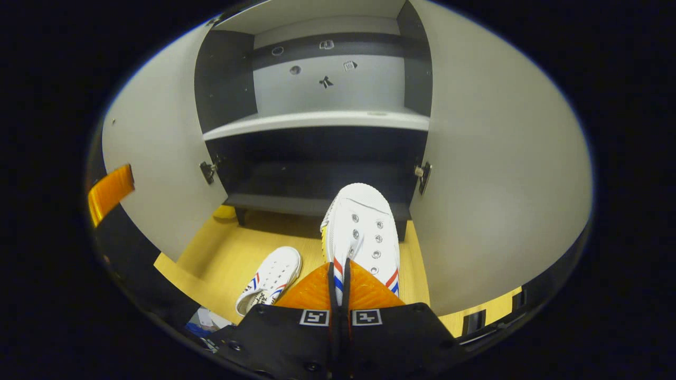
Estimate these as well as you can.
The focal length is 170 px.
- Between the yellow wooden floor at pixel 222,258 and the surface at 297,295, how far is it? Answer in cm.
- 40.2 cm.
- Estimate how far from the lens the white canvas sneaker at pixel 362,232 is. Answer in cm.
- 15.8 cm.
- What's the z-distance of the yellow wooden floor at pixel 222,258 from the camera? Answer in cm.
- 33.7 cm.
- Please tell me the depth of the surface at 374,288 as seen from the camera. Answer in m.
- 0.092 m.
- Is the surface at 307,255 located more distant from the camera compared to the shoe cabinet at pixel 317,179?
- No.
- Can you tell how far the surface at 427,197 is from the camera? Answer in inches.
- 9.6 in.
